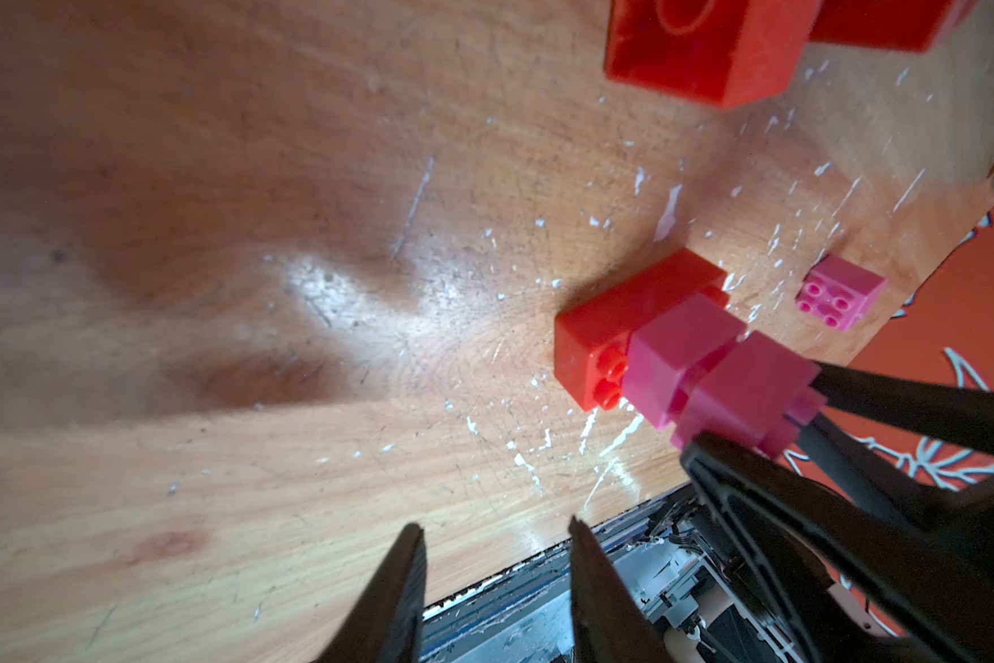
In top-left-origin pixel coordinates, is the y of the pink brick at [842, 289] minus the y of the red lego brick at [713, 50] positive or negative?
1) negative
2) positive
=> 2)
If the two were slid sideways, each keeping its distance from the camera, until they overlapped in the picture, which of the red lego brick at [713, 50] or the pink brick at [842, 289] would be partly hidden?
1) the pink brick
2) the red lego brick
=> 1)
